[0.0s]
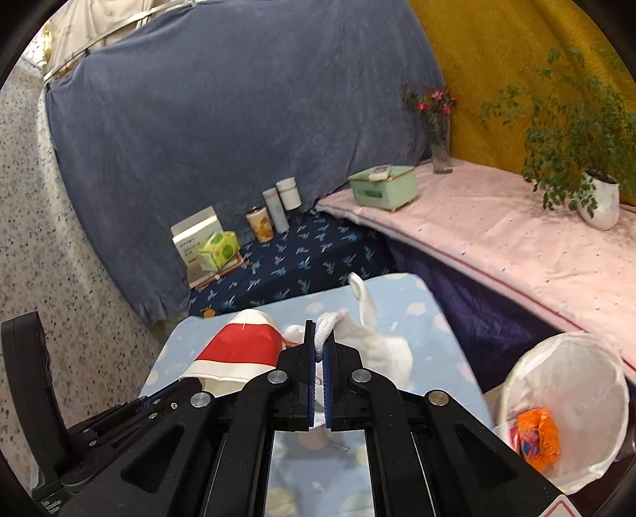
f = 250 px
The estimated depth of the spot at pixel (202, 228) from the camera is 901 mm.
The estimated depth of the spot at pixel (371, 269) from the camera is 898 mm.
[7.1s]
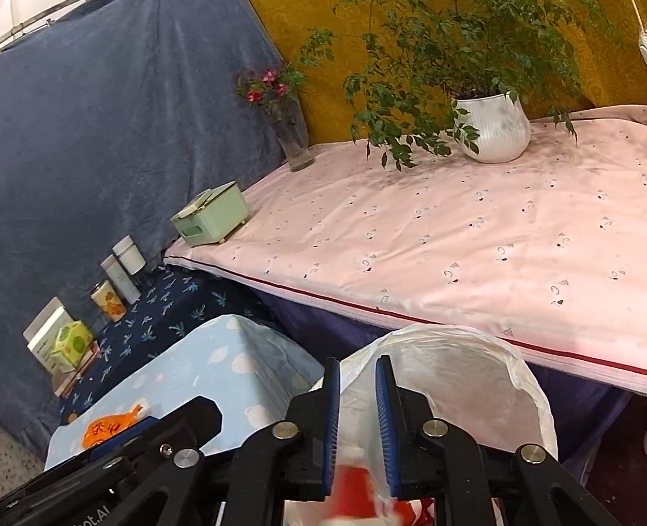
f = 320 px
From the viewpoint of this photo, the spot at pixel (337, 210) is 640 mm away.
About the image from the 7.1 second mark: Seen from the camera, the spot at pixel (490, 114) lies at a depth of 476 mm.
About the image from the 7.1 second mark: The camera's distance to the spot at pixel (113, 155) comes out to 900 mm.
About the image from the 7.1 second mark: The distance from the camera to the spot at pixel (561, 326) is 220 mm.
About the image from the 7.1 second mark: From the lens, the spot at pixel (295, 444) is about 74 mm away.
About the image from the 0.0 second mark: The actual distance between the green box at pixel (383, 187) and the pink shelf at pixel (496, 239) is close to 354 mm.
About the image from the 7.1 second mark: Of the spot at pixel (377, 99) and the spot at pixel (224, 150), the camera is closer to the spot at pixel (377, 99).
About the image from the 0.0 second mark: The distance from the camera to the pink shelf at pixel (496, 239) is 454 mm.
